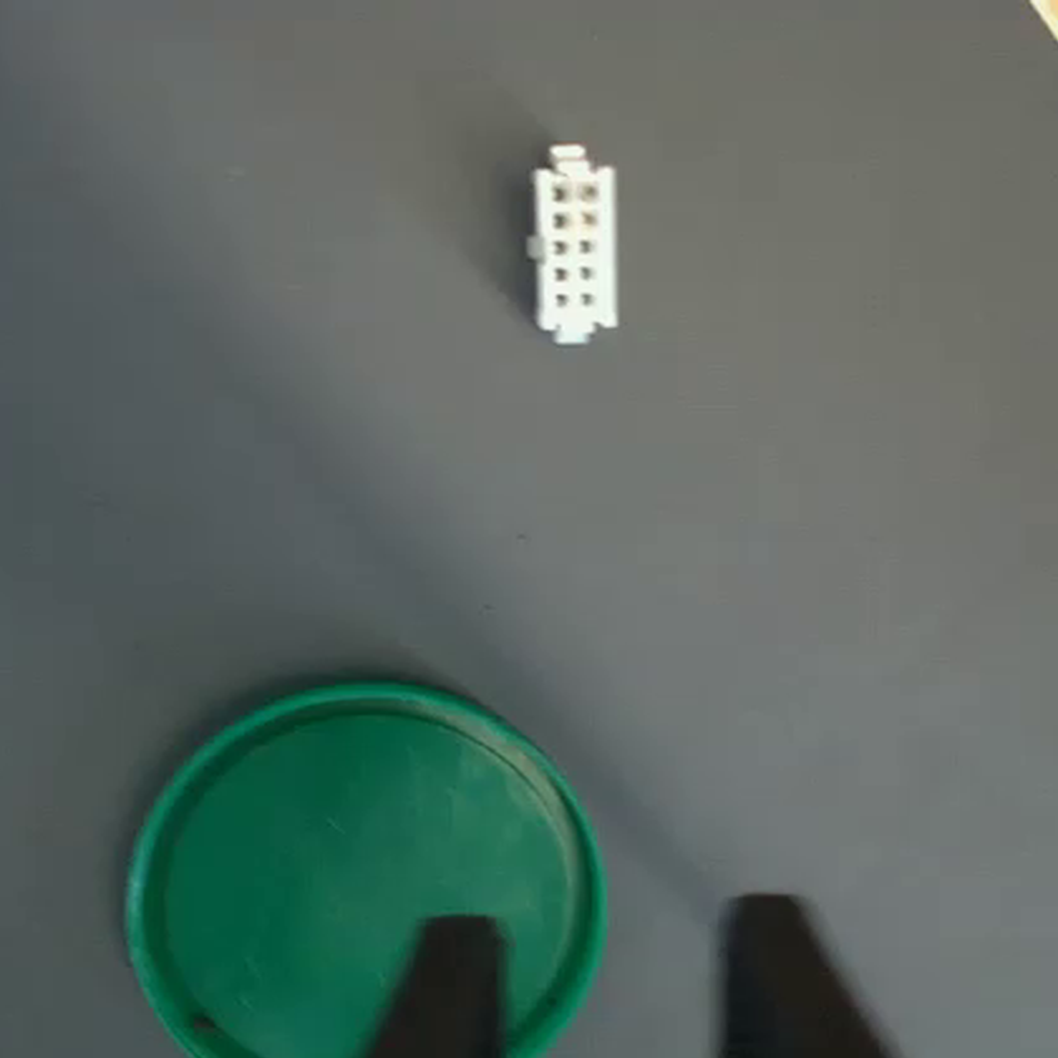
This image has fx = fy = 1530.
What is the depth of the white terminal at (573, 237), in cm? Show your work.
Real span ≈ 3.2 cm
Endpoints: (573, 144), (573, 343)
Span in pixels = 343 - 144 = 199 px
Distance from the camera = focal length * real span / span in pixels = 1530 * 3.2 / 199 = 24.6 cm
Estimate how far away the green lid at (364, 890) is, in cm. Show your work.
Real span ≈ 8.5 cm
Endpoints: (129, 947), (589, 836)
Span in pixels = sqrt((589 - 129)^2 + (947 - 836)^2) = 473 px
Distance from the camera = focal length * real span / span in pixels = 1530 * 8.5 / 473 = 27.5 cm
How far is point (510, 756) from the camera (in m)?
0.279
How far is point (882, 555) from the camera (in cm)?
28.2
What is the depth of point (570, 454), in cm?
27.1
